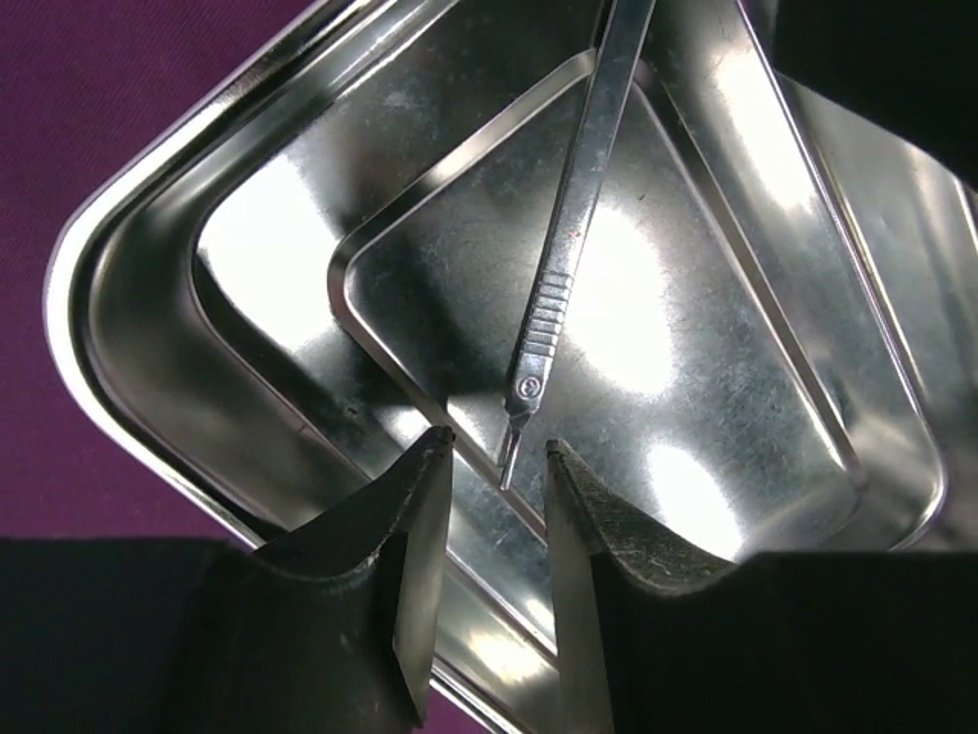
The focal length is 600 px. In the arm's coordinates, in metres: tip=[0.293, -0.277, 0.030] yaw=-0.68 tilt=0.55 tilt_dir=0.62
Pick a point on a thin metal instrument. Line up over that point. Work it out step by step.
Thin metal instrument: at (627, 29)
Going straight down, the gripper lands at: (488, 423)
Gap right in the image ≈ 0.028 m
Gap up in the image ≈ 0.094 m
Image right, in the arm's axes = (cos(yaw), sin(yaw)) = (cos(-0.68), sin(-0.68)) = (0.778, -0.629)
Image up, in the arm's axes = (-sin(yaw), cos(yaw)) = (0.629, 0.778)
Move = gap right * image right + gap up * image up = 0.028 * (0.778, -0.629) + 0.094 * (0.629, 0.778) = (0.081, 0.056) m
Target = tip + move = (0.293, -0.277) + (0.081, 0.056) = (0.374, -0.221) m
Distance to move = sqrt(0.081^2 + 0.056^2) = 0.098 m
Lined up already (within 0.02 m)? 0.098 >= 0.02, so no
